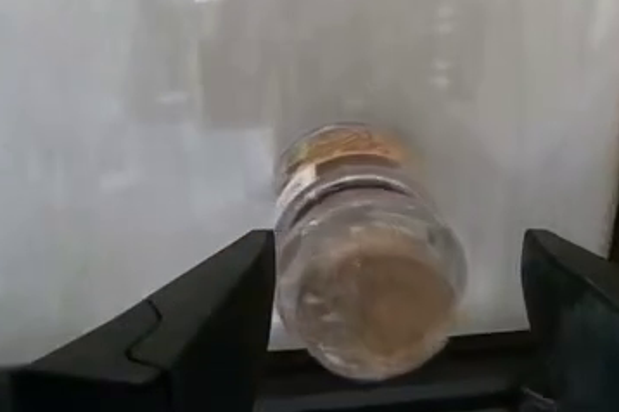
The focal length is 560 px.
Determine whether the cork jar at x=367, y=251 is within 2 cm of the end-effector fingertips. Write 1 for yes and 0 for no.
1
